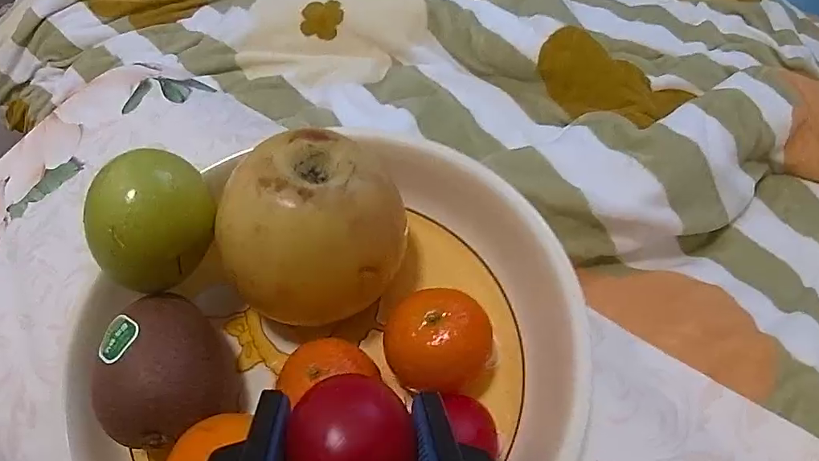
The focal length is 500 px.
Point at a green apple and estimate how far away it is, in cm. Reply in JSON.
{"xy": [147, 207], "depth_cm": 16.4}
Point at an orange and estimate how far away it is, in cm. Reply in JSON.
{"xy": [437, 338], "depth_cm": 15.5}
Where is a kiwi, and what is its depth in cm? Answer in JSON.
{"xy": [161, 364], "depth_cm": 15.7}
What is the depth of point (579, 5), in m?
0.60
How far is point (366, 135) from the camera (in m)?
0.21
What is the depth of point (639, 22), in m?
0.56
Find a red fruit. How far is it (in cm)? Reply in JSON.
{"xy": [348, 450], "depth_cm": 10.3}
